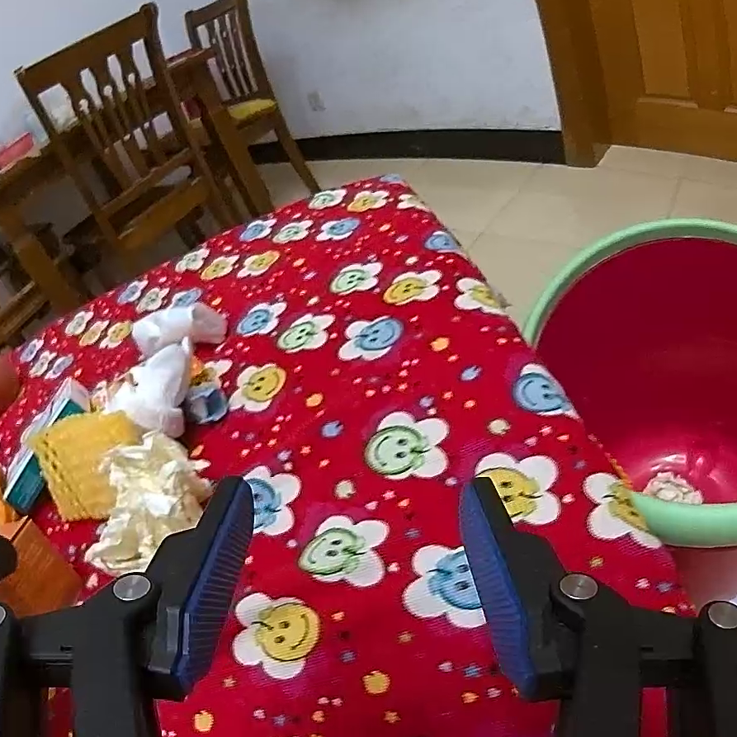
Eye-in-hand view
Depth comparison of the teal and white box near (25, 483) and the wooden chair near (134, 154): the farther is the wooden chair.
